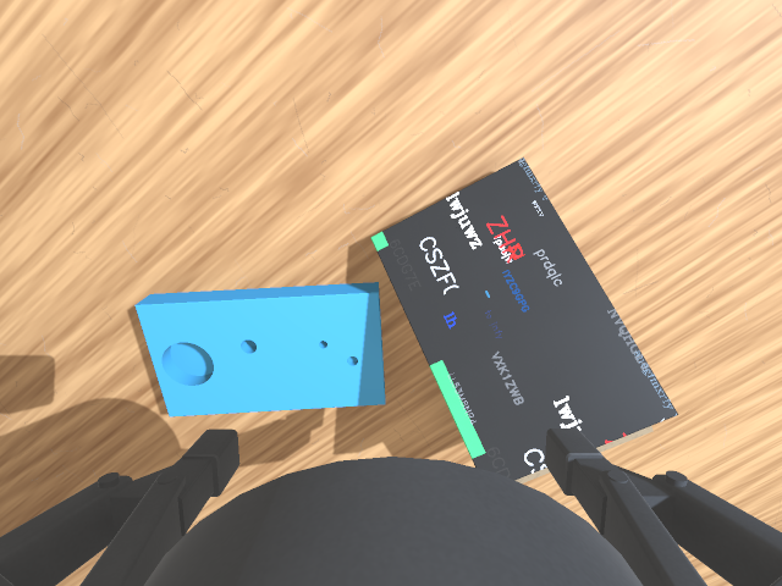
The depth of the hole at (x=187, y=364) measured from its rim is 1.0 centimetres.
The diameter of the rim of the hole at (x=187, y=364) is 2.9 centimetres.
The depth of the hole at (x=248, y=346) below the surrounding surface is 0.8 centimetres.
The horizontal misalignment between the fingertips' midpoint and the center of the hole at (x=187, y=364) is 11.5 centimetres.
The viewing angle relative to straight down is 22 deg.
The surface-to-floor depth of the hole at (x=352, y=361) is 0.4 centimetres.
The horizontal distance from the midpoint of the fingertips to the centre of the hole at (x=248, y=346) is 7.8 centimetres.
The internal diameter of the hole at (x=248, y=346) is 0.9 centimetres.
